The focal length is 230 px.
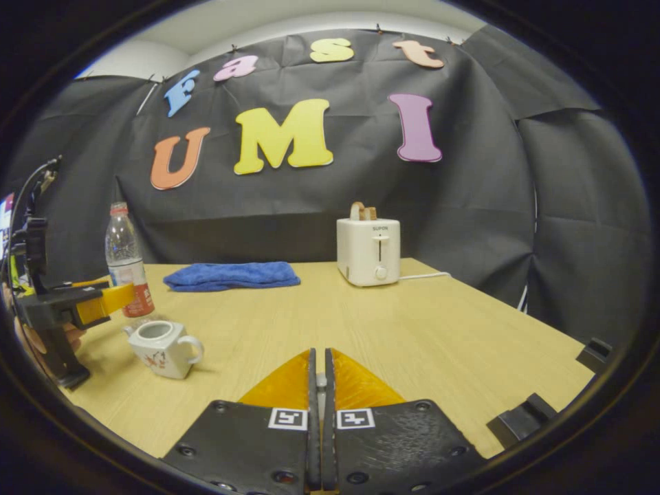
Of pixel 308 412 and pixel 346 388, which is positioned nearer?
pixel 308 412

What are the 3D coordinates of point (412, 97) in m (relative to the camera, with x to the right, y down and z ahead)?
(0.295, -0.600, 0.569)

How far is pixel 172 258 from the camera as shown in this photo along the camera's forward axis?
731 millimetres

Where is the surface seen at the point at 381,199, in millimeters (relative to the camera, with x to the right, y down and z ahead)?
(164, -171, 669)

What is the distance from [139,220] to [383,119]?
108.9 centimetres

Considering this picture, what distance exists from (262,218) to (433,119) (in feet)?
2.327

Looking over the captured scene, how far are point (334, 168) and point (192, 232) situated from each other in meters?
0.572

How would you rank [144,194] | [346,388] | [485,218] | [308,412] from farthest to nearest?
[144,194] > [485,218] > [346,388] > [308,412]

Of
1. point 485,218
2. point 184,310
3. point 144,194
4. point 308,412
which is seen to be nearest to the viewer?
point 308,412

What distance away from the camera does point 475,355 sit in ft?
0.649

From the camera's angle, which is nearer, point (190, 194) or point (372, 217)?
point (372, 217)

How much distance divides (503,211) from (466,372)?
0.667 m

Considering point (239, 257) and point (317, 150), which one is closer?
point (317, 150)

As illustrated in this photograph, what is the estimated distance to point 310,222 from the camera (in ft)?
2.279

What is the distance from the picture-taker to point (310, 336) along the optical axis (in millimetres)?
284

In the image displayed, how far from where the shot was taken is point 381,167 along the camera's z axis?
0.640 m

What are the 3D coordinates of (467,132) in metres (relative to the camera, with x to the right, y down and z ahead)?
(0.485, -0.461, 0.563)

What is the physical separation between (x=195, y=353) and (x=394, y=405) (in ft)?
0.752

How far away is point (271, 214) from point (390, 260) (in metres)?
0.419

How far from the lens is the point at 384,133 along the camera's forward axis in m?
0.614

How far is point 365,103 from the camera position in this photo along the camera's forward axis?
62.2cm

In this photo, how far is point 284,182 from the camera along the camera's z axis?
0.686m

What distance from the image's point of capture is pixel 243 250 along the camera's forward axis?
0.721 meters
